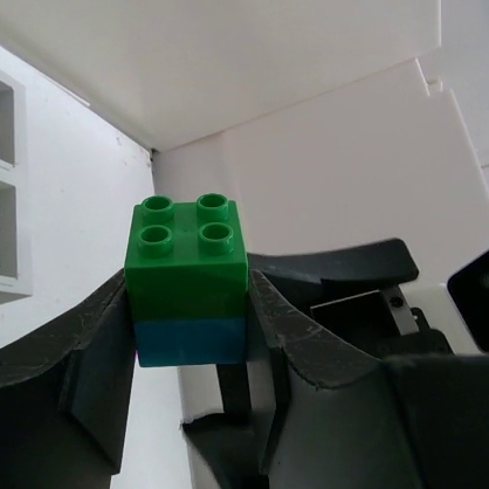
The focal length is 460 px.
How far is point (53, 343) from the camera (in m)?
0.086
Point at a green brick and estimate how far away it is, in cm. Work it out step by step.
Position in the image: (186, 257)
Edges: (126, 259), (245, 256)
Size in the image = sqrt((245 - 126)^2 + (259 - 256)^2) = 119 px
Actual size: about 3.1 cm
Distance = focal length * actual size / size in the image = 460 * 3.1 / 119 = 12.0 cm
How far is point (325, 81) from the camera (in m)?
0.823
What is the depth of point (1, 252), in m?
0.348
